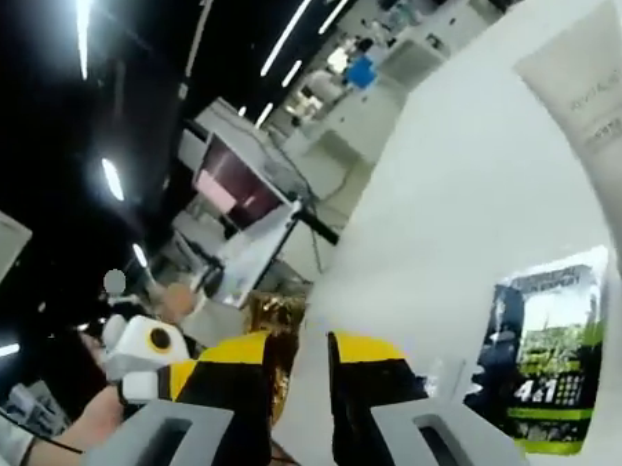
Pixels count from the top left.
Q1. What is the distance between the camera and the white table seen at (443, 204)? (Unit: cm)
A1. 41.9 centimeters

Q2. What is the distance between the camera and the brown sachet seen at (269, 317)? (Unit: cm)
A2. 13.7 centimeters

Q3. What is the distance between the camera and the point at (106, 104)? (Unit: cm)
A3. 57.6 centimeters

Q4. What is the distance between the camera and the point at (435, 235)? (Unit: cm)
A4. 39.3 centimeters

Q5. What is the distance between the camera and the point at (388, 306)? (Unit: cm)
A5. 38.0 centimeters

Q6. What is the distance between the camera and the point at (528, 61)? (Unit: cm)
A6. 7.8 centimeters

